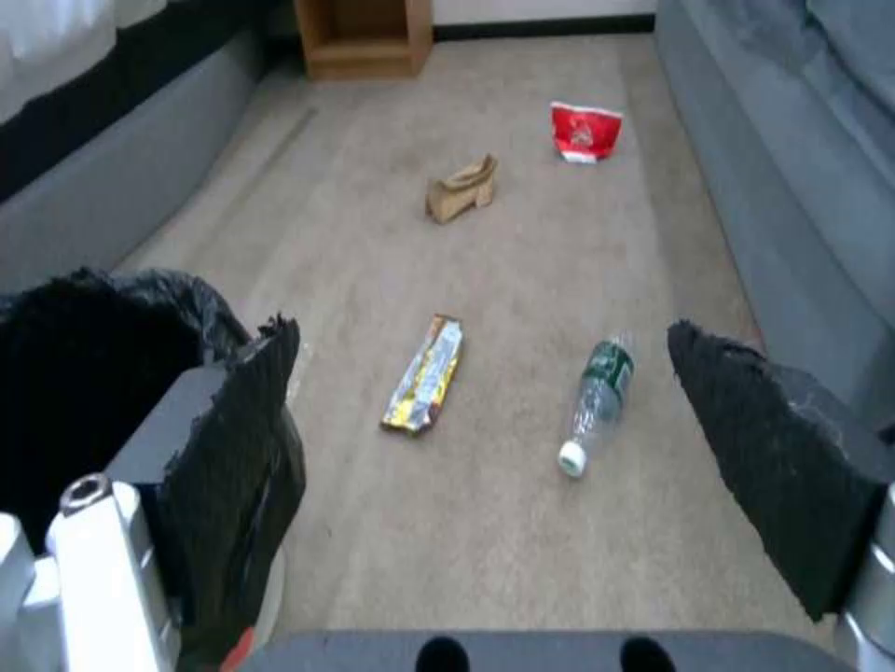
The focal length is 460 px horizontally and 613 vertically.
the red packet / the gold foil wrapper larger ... the gold foil wrapper
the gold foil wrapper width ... 7.0 cm
